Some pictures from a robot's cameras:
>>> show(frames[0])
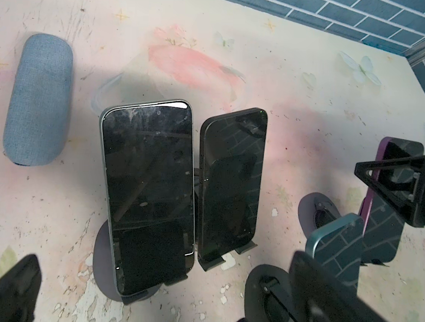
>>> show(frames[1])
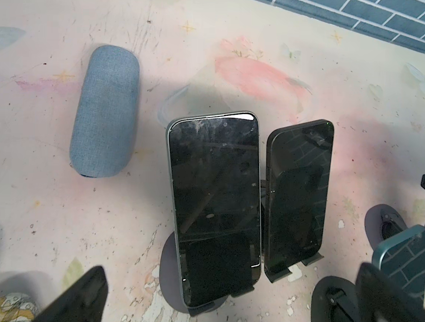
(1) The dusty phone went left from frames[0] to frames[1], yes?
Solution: No
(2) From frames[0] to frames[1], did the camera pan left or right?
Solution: Left
